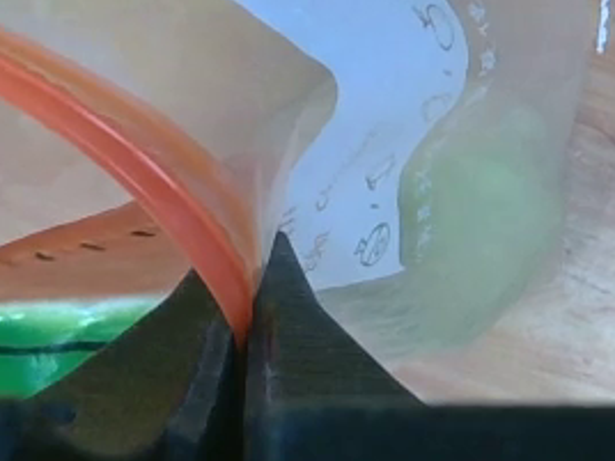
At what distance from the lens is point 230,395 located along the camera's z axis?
0.269ft

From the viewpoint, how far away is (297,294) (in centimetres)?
11.3

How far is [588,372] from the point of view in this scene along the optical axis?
0.38m

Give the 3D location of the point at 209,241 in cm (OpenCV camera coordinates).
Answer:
(-1.3, 0.1, 11.6)

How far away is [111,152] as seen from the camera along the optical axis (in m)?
0.11

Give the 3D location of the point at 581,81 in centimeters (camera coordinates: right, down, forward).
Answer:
(11.2, -6.1, 36.1)

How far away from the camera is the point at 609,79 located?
0.36 meters

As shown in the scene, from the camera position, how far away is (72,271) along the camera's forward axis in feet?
0.70

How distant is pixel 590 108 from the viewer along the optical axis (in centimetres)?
36.3

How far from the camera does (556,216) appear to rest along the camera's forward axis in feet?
1.21

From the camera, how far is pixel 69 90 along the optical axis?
0.12m

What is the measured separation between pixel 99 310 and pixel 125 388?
11.9 cm

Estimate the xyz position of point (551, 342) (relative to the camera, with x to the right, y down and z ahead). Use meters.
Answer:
(0.101, 0.046, 0.379)
